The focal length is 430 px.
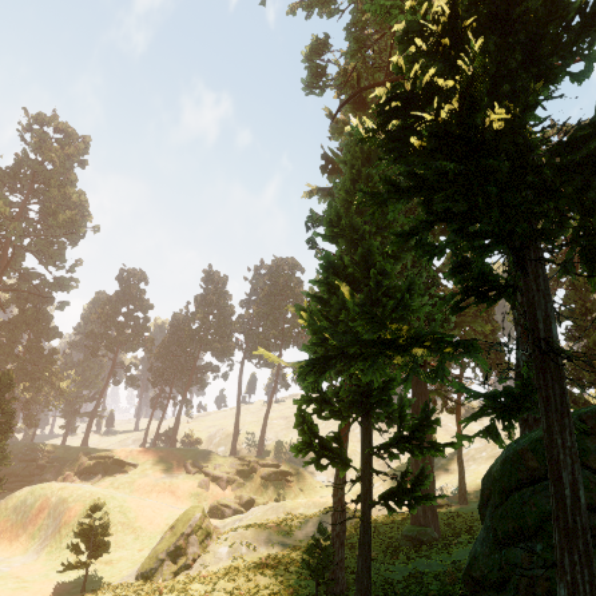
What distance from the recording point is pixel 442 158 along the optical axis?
6121mm

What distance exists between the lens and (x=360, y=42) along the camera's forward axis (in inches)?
1167

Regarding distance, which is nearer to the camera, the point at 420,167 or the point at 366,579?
the point at 420,167

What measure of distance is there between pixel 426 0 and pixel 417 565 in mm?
25683

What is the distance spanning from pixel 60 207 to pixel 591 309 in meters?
68.5

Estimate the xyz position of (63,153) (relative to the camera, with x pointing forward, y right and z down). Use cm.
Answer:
(6763, -3433, -2107)

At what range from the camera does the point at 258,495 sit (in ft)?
183

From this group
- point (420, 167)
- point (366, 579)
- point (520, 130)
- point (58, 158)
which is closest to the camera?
point (520, 130)

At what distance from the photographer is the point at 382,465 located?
62.7 m

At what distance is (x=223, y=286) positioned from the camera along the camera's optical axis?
73.4 meters

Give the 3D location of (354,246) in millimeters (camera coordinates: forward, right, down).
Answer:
(21193, 2885, -2458)

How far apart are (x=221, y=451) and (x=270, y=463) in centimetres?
2086

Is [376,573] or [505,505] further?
[376,573]

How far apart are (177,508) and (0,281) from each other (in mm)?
40724

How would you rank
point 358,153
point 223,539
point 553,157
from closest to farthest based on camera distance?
point 553,157
point 358,153
point 223,539

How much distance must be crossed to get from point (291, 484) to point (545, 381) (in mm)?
56512

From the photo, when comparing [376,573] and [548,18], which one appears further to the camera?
[376,573]

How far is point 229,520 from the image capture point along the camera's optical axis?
4036 cm

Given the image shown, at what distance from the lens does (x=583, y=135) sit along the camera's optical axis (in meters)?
9.26

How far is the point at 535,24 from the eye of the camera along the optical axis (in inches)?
322

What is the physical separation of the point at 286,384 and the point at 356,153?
57063 millimetres

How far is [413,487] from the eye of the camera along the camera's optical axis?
19.0 metres

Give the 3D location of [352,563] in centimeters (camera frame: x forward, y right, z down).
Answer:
(2440, 328, 1593)
